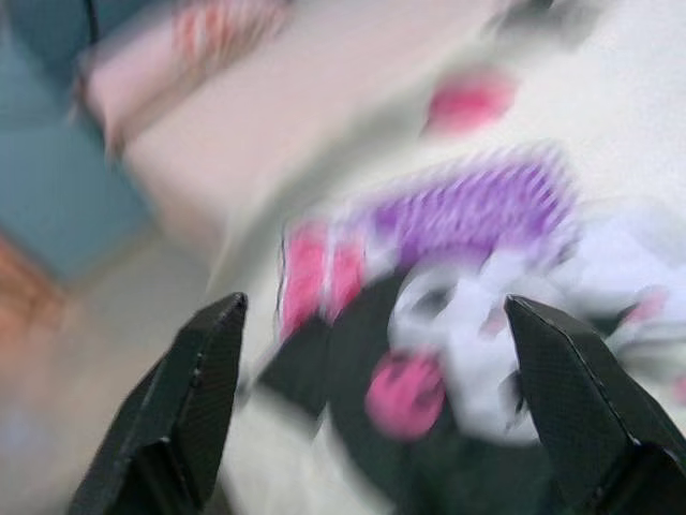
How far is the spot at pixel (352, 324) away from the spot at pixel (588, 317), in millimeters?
113 mm.
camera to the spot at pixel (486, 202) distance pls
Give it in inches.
9.7 in.
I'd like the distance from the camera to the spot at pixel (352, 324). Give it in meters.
0.234 m.
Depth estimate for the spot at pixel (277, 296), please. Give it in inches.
11.3 in.
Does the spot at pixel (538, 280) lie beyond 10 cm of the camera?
Yes.
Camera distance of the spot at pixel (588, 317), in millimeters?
171 mm.
